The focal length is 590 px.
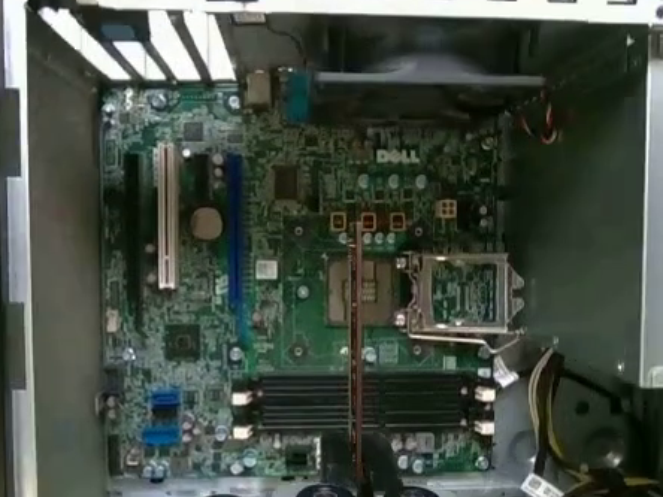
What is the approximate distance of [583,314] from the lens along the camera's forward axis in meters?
0.282

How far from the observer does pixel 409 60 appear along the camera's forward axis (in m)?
0.230

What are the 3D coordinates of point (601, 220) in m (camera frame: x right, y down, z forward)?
(0.121, -0.013, 0.268)

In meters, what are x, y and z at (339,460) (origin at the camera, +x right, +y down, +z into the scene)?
(0.002, 0.051, 0.139)

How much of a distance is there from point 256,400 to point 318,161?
15.3 cm

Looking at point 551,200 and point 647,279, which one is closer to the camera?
point 647,279

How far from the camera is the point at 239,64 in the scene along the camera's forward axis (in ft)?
1.061

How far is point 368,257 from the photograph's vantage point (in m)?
0.371

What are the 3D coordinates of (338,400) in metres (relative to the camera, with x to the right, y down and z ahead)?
(0.004, 0.095, 0.366)

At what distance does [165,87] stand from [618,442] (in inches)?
14.82

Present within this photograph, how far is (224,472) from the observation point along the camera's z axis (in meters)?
0.367

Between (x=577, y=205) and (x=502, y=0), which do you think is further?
(x=577, y=205)

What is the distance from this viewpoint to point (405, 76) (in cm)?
22.9

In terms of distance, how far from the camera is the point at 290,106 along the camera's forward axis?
1.174 feet

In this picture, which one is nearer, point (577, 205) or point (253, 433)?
point (577, 205)

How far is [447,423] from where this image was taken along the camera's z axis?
37.2cm

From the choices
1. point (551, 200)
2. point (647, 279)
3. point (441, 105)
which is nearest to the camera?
point (647, 279)

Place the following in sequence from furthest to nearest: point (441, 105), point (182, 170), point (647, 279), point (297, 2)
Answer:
point (182, 170)
point (441, 105)
point (647, 279)
point (297, 2)

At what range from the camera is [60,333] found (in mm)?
299

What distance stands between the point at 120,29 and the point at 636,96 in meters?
0.207

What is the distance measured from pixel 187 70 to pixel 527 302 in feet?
0.785

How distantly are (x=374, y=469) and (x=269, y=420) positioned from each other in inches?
9.59

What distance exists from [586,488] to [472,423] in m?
0.073
